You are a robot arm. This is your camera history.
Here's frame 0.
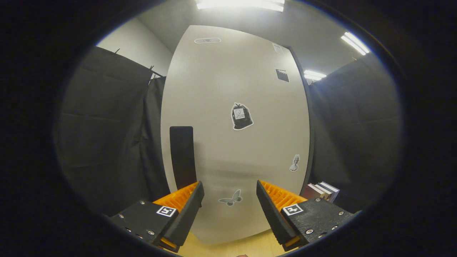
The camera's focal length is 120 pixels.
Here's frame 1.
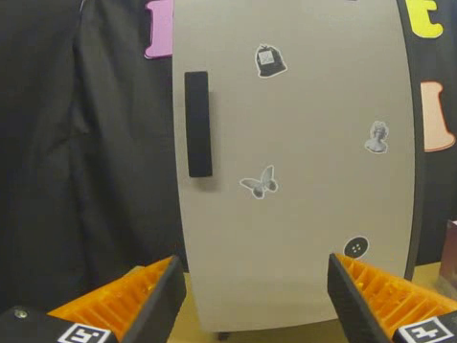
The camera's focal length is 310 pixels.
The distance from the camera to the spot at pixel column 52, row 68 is 1.058 meters.
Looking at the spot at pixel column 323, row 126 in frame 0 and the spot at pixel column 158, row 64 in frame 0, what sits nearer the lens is the spot at pixel column 323, row 126 in frame 0.
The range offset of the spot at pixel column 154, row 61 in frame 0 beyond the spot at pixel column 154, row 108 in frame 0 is 0.227 meters.
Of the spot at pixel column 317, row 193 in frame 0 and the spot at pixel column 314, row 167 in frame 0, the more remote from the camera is the spot at pixel column 314, row 167 in frame 0.
